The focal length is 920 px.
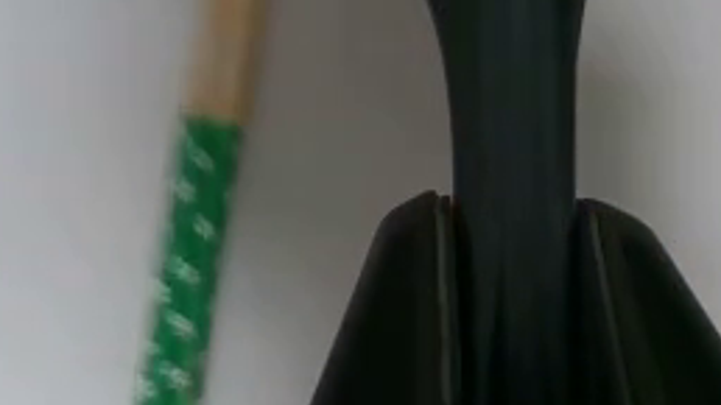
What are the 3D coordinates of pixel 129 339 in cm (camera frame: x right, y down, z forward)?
(-5.4, 3.3, 22.1)

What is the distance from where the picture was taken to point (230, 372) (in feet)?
0.707

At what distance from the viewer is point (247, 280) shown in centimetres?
21.9

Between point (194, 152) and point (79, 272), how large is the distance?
1.61 inches

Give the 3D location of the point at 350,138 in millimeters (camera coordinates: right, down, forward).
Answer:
(-2, -15, 222)

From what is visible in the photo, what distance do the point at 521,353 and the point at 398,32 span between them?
125mm

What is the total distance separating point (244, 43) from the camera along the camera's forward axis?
224 millimetres

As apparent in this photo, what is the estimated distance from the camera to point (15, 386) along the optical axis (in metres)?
0.222

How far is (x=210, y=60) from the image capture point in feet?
0.730

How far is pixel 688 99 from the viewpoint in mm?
215

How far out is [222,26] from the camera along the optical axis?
22.5cm

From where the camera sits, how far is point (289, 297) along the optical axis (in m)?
0.218

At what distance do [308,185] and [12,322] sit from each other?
0.078m

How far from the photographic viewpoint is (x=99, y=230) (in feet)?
0.743

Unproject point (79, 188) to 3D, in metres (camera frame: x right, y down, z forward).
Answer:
(-0.067, -0.003, 0.229)
